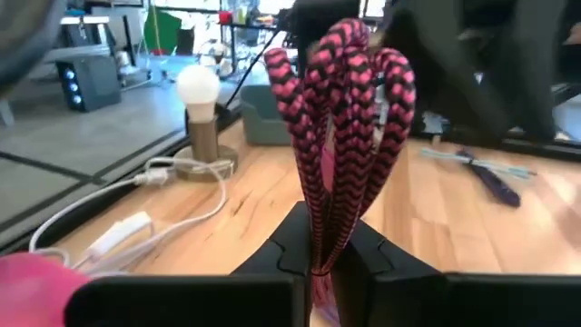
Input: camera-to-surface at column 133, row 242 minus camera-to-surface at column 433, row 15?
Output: Approximately 0.14 metres
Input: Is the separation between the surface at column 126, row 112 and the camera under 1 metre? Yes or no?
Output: No
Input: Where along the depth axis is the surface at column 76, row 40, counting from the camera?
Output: Approximately 3.26 metres
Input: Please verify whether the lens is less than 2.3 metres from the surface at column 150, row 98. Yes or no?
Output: No
